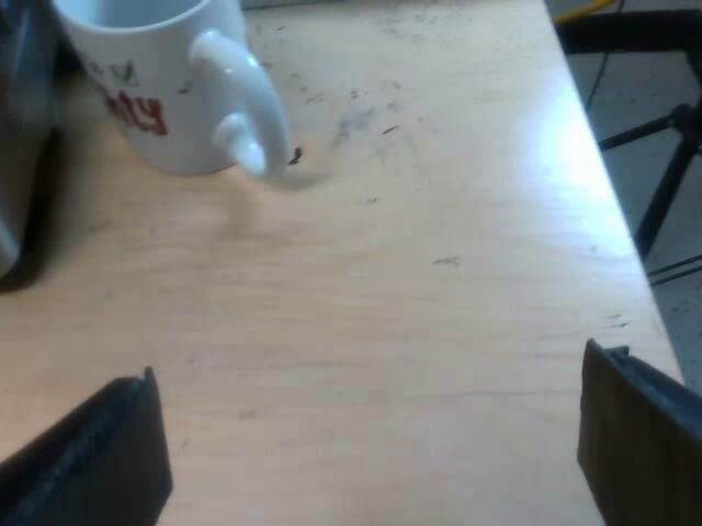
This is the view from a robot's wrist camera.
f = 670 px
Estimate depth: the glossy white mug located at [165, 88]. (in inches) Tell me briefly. Looks like 12.1 inches.
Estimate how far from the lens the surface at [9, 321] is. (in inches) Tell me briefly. Maybe 12.6 inches.
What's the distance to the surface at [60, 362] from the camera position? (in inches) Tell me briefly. Around 12.0 inches.
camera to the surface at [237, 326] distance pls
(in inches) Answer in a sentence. It's 12.2 inches away.
